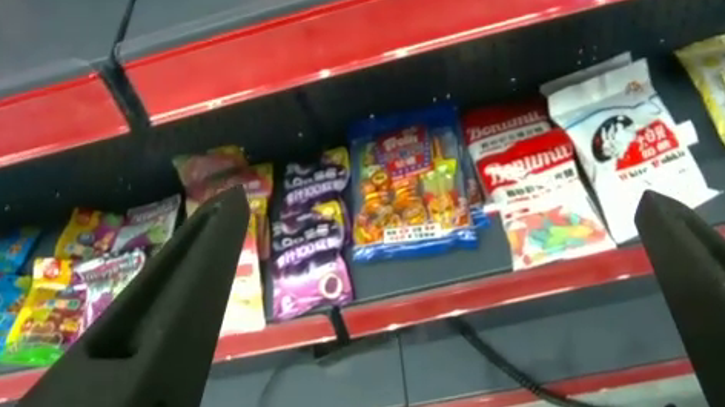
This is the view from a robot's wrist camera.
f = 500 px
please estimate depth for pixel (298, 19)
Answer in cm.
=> 30.6 centimeters
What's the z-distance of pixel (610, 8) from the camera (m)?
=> 0.662 meters
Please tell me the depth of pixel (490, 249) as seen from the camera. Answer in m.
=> 0.628 meters
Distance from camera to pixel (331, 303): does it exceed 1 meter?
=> no
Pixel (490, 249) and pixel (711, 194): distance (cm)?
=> 27.5 centimeters
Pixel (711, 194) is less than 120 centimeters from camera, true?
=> yes
